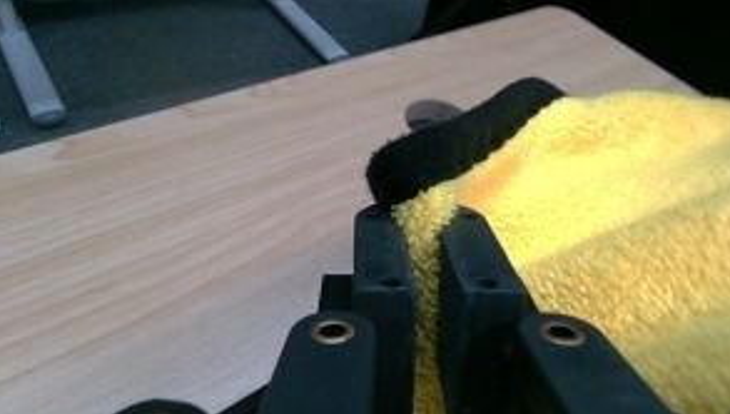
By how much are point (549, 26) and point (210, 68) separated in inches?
42.61

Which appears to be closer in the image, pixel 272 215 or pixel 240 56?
pixel 272 215

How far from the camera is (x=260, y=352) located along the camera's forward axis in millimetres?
233

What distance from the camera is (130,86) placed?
1.29 meters

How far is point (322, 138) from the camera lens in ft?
1.10

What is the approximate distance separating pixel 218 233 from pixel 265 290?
41mm

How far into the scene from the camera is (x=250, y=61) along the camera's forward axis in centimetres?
145.8

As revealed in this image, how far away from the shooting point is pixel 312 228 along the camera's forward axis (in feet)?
0.94

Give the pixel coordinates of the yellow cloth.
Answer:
(703, 243)

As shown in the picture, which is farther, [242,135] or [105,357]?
[242,135]

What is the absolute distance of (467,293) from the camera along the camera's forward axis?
7.5 centimetres

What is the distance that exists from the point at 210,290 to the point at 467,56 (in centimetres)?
29.0

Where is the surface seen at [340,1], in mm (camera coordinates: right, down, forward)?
(-83, -684, 1814)

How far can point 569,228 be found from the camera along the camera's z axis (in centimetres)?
11.6

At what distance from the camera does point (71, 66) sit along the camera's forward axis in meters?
1.30

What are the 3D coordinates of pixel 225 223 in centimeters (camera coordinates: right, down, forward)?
(-7.2, 0.8, 27.7)

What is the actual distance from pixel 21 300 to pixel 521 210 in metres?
0.21

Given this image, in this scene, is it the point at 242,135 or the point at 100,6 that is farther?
the point at 100,6
